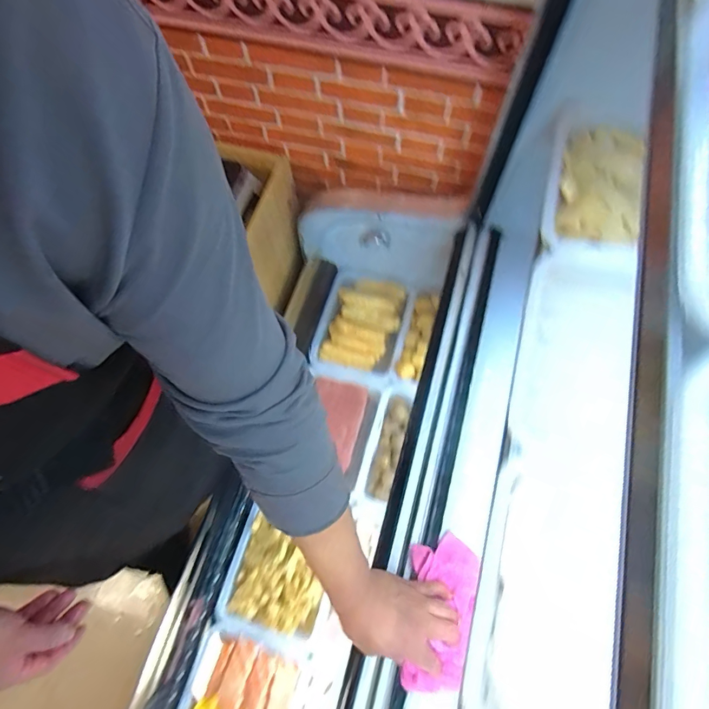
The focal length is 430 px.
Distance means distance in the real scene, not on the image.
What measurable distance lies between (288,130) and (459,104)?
0.317 metres

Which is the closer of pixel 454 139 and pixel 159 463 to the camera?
pixel 159 463

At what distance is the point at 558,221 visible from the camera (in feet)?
1.589

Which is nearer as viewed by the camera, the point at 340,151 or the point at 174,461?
the point at 174,461

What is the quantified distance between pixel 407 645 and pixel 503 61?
74.7cm

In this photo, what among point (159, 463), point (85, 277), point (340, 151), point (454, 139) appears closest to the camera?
point (85, 277)

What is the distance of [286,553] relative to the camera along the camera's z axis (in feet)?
2.481

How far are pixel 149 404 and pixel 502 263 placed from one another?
0.606m

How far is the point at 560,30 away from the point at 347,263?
1.886 ft

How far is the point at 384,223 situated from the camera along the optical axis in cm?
81.5

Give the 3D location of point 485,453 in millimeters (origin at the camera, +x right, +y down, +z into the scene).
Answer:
(258, 195, 842)

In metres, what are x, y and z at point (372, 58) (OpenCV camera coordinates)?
(0.026, -0.446, 0.644)

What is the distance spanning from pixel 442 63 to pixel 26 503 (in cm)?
72.9

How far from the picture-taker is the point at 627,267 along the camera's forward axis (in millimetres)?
417

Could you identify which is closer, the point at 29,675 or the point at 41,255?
the point at 41,255

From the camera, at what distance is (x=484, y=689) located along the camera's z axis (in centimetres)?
31.9

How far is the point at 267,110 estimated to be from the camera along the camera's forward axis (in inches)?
30.72

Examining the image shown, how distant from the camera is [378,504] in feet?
2.636

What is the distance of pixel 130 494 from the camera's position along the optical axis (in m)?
0.481

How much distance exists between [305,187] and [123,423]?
68.3 cm

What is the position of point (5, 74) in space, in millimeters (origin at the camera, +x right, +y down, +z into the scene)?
(-119, -95, 146)

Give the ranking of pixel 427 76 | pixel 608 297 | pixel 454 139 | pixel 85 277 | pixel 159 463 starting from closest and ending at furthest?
1. pixel 85 277
2. pixel 608 297
3. pixel 159 463
4. pixel 427 76
5. pixel 454 139

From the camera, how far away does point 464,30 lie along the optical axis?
1.885 ft
